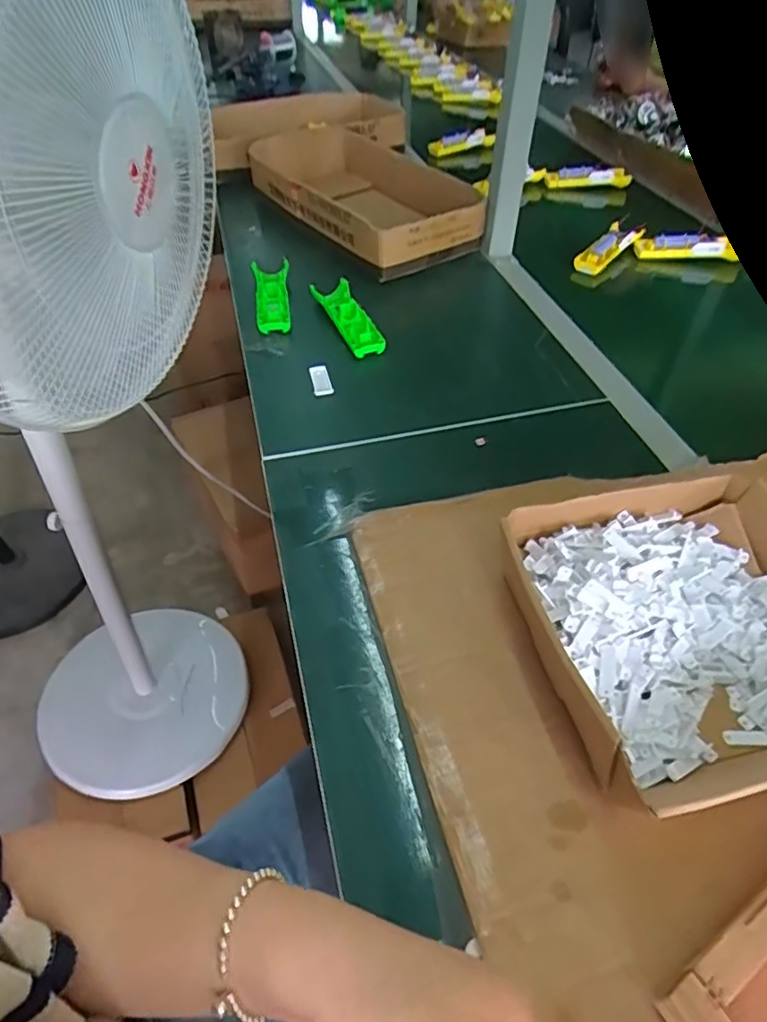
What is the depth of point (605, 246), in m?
0.935
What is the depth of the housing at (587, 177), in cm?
117.6
